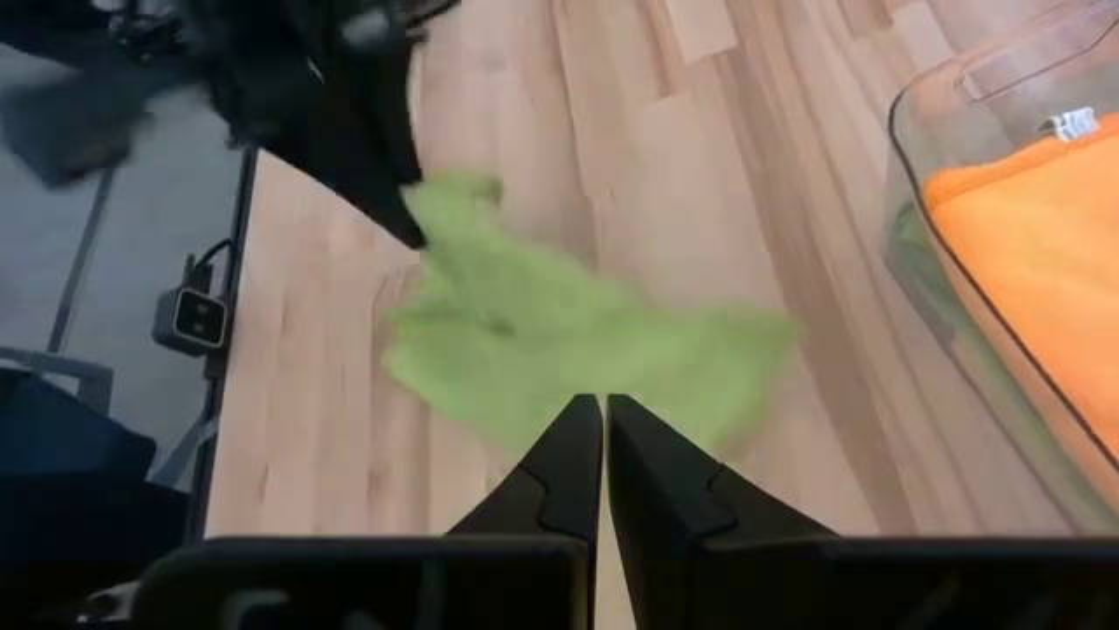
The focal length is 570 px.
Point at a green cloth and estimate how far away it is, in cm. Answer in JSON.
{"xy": [521, 333], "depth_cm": 39.5}
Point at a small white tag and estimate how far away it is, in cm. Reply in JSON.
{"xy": [1077, 123], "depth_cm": 27.7}
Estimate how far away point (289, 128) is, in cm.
20.0
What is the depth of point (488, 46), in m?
0.528
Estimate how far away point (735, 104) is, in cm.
41.0
